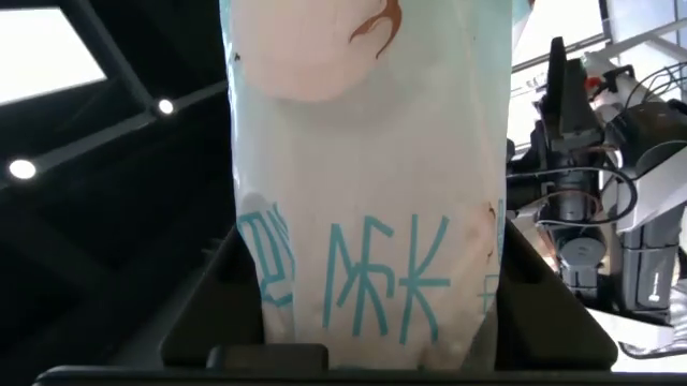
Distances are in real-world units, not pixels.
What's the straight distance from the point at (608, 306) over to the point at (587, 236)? 13 cm.
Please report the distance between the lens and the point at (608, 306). 49 cm.
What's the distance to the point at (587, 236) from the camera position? 44 cm.
